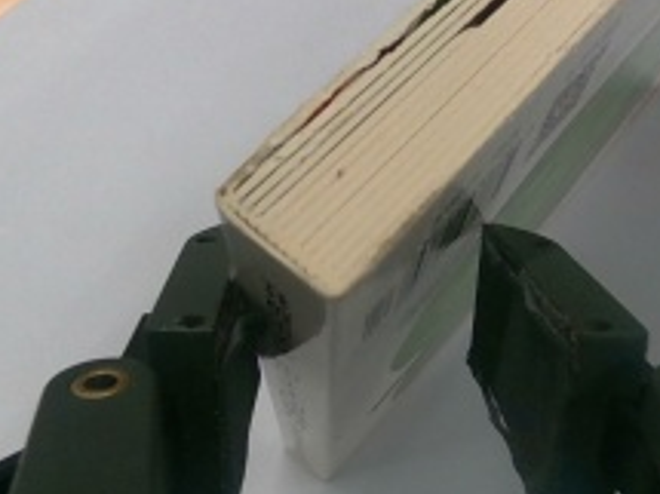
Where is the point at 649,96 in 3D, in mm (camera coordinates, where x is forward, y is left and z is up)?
(220, -104, 49)

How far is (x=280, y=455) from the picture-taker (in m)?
0.180

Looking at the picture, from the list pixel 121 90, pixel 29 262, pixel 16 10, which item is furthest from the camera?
pixel 16 10

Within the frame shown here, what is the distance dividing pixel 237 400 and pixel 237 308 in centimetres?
1.3

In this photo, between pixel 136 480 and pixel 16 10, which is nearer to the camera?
pixel 136 480

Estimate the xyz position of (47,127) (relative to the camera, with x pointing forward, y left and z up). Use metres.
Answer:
(0.257, 0.108, 0.045)

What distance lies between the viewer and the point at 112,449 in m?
0.065

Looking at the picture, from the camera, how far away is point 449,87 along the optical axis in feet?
0.282

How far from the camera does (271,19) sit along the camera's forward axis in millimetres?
275

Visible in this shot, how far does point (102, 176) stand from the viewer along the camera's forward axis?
241mm

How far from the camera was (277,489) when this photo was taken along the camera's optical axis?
0.175 metres

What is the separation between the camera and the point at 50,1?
29.8cm

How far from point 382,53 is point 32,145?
203mm

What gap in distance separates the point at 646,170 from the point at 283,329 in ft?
0.560

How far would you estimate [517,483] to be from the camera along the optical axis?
17.0cm

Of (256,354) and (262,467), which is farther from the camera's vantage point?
(262,467)

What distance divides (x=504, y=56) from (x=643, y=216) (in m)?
0.142

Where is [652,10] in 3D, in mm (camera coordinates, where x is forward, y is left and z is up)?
(119, -56, 41)

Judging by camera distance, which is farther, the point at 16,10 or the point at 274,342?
the point at 16,10

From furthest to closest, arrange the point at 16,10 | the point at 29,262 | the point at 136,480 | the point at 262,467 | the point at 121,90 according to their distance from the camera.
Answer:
the point at 16,10 > the point at 121,90 > the point at 29,262 > the point at 262,467 > the point at 136,480

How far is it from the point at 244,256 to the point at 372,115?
24 mm

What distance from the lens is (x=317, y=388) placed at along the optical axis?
0.324 ft

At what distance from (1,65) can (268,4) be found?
0.373 feet
